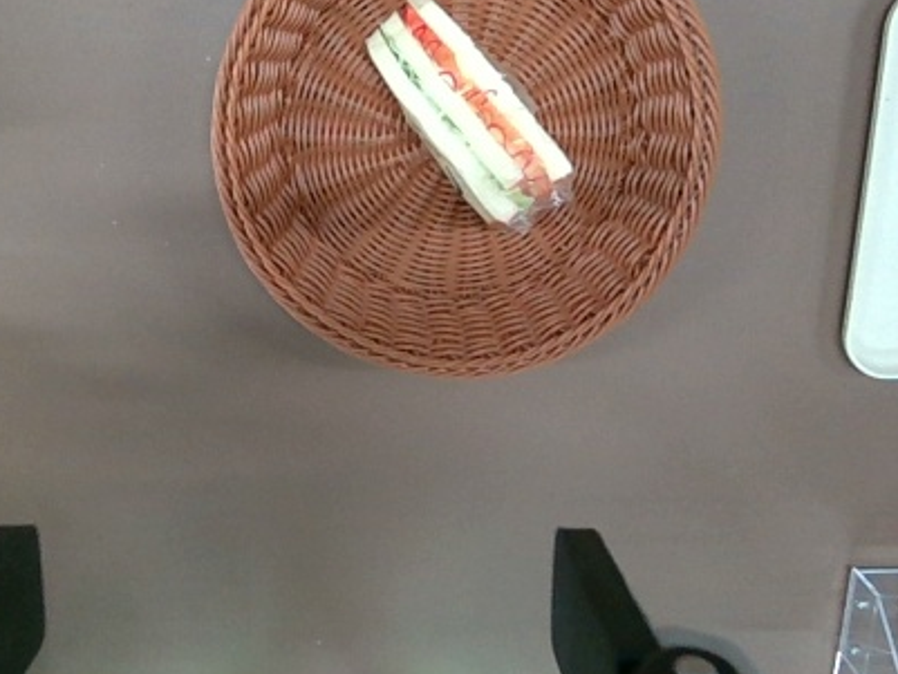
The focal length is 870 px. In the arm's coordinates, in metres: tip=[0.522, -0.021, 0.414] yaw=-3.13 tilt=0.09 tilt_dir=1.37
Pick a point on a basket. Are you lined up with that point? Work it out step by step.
Basket: pixel (345, 216)
Spot straight below the gripper: (358, 183)
Gap right in the image ≈ -0.008 m
Gap up in the image ≈ -0.021 m
Image right, in the arm's axes = (cos(yaw), sin(yaw)) = (cos(-3.13), sin(-3.13)) = (-1.000, -0.012)
Image up, in the arm's axes = (-sin(yaw), cos(yaw)) = (0.012, -1.000)
Move = gap right × image right + gap up × image up = -0.008 × (-1.000, -0.012) + (-0.021) × (0.012, -1.000) = (0.008, 0.021) m
Goal = tip + move = (0.522, -0.021) + (0.008, 0.021) = (0.530, 0.000) m
Distance to move = √(0.008² + 0.021²) = 0.022 m
Lined up (within 0.02 m)? 0.022 ≥ 0.02, so no
